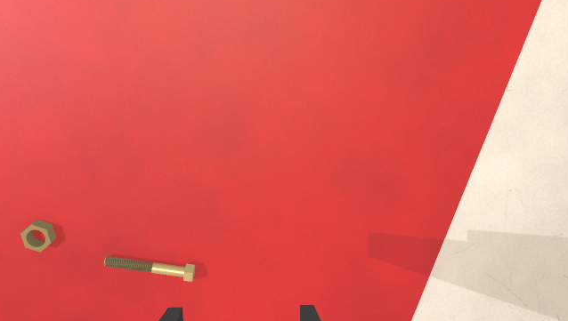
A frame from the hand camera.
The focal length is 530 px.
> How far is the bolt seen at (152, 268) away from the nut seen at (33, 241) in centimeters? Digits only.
4.5
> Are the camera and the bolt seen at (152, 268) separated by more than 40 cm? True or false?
false
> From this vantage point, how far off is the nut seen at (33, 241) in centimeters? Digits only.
19.6
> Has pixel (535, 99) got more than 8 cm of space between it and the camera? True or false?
true
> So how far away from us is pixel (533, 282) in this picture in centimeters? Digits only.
21.1
